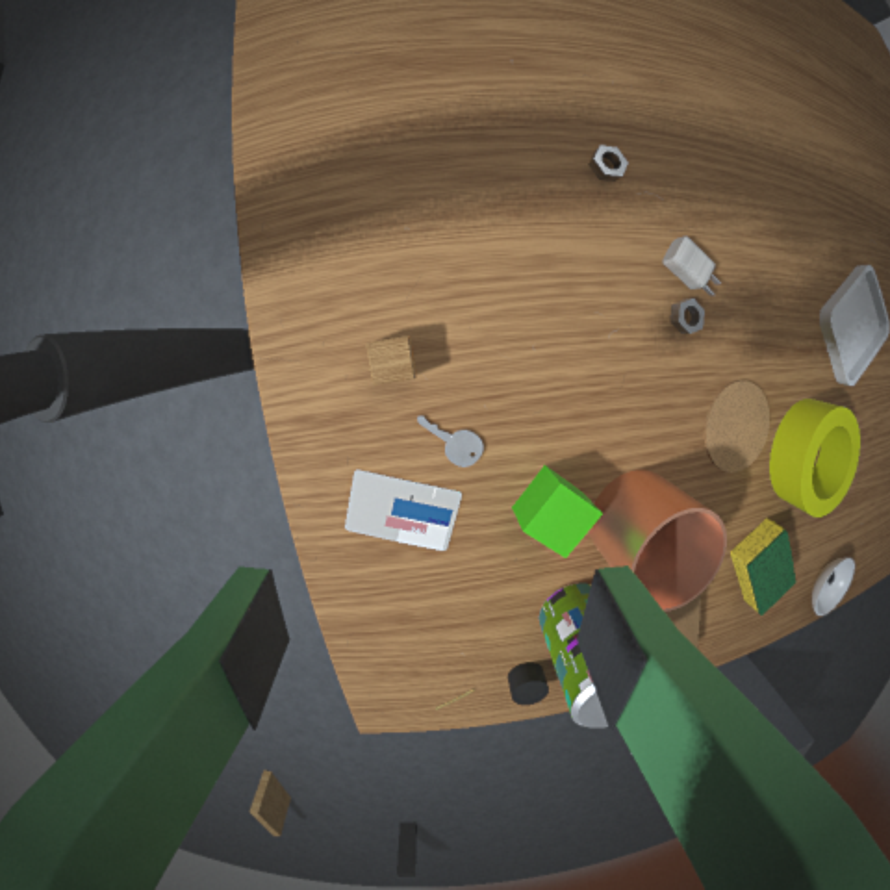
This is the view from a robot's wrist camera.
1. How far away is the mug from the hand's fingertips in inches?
12.0
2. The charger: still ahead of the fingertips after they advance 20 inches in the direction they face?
Nope.
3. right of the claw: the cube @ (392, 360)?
Nope.
